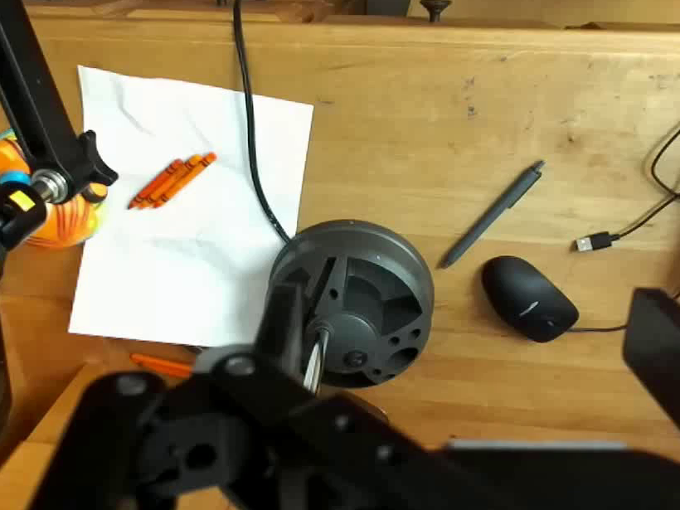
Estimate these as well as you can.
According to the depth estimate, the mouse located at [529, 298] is 579 millimeters from the camera.
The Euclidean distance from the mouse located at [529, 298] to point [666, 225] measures 140 millimeters.
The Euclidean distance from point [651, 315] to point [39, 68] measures 304 millimeters.
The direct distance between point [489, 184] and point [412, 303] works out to 131 millimeters.
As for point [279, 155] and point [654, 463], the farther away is point [279, 155].
